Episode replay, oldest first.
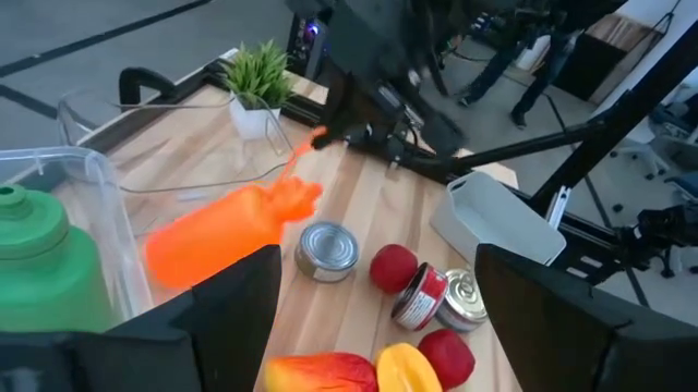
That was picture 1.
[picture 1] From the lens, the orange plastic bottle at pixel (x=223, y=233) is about 13.3 inches away.
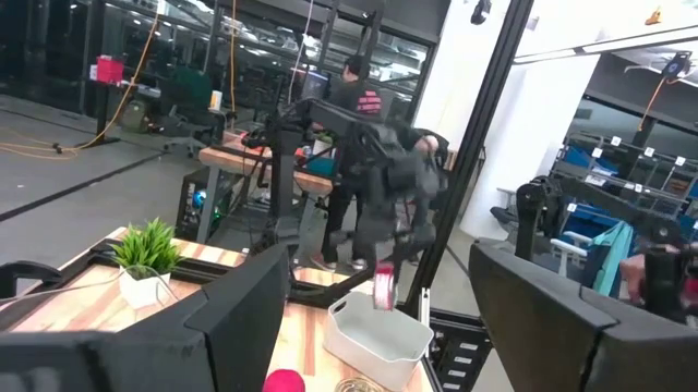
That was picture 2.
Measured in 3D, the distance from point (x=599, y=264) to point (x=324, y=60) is 138.6 inches.
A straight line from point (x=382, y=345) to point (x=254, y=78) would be 156.2 inches long.
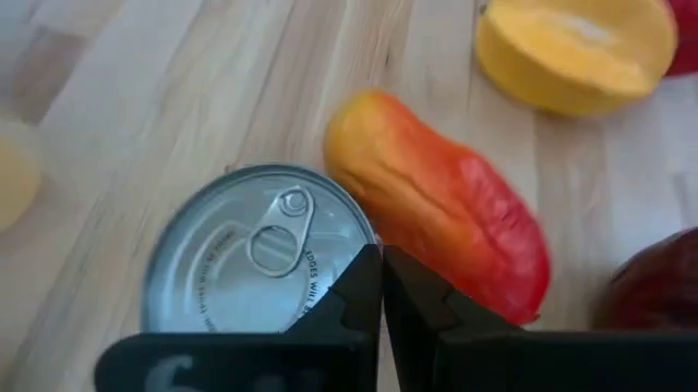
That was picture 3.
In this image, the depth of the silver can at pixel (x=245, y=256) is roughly 5.3 inches.
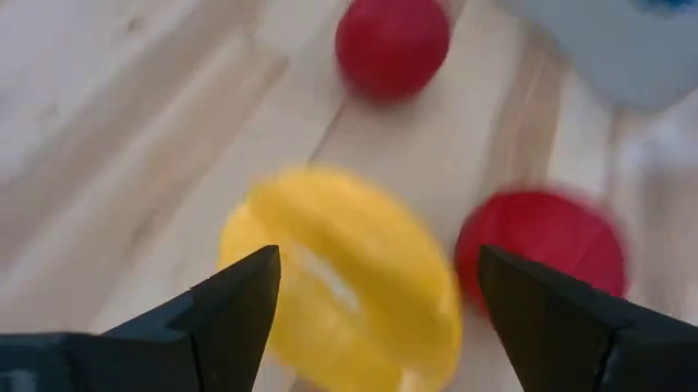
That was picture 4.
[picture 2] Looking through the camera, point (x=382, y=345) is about 29.5 inches away.
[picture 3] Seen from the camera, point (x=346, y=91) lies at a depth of 8.2 inches.
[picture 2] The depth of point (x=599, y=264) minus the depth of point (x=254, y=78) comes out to -72.0 inches.
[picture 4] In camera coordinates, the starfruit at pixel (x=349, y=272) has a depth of 4.9 inches.
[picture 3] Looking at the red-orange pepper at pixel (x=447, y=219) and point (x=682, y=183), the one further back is point (x=682, y=183).
